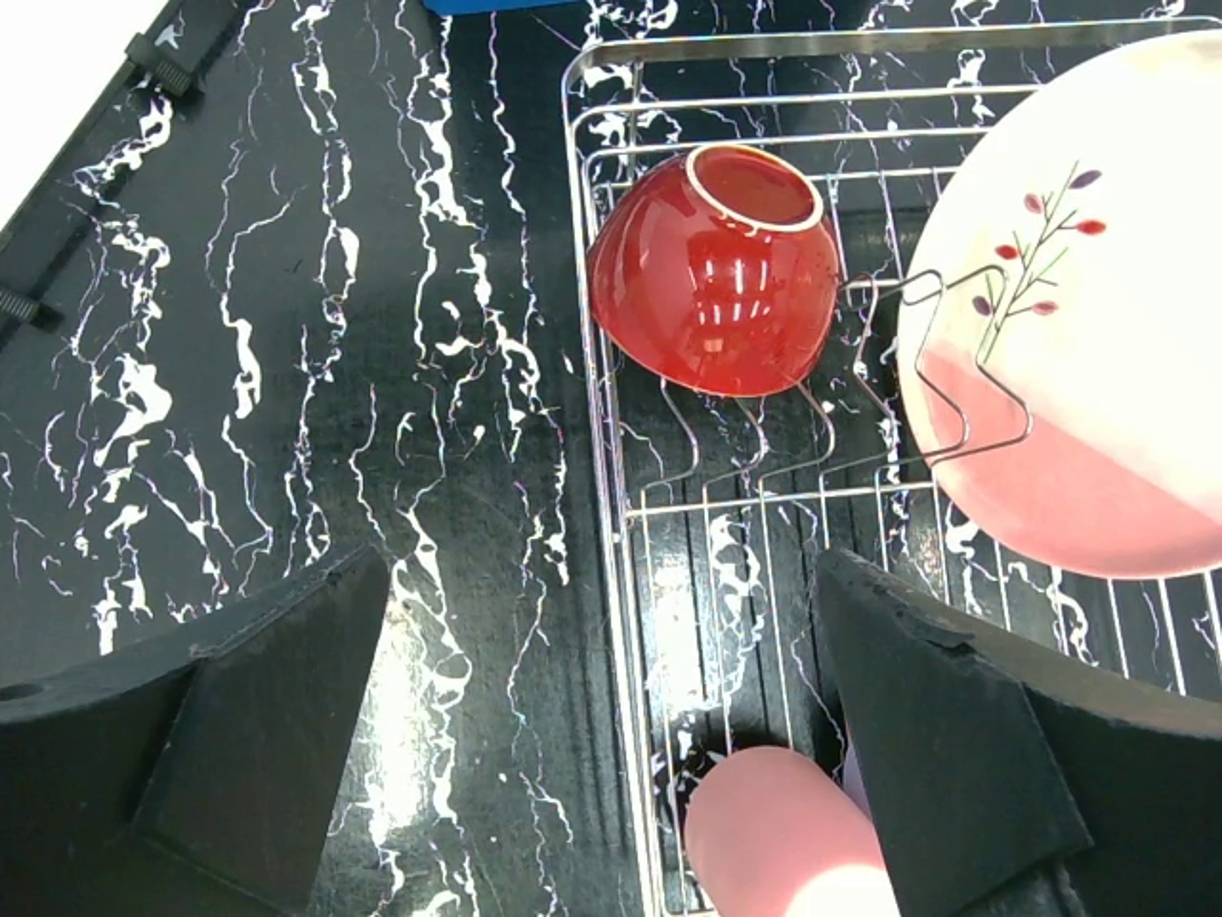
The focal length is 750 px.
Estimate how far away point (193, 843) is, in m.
0.079
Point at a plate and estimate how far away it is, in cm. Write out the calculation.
Pixel: (1089, 195)
Opposite edges: (1059, 79), (1059, 566)
Size in the image = 566 − 79 = 487 px
True size ≈ 20.4 cm
Distance from the camera = focal length × true size ÷ size in the image = 750 × 20.4 ÷ 487 = 31.4 cm
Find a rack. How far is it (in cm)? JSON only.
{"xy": [722, 495], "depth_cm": 39.7}
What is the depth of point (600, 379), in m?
0.398
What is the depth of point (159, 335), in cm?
38.4
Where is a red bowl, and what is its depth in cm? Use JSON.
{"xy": [715, 262], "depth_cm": 28.7}
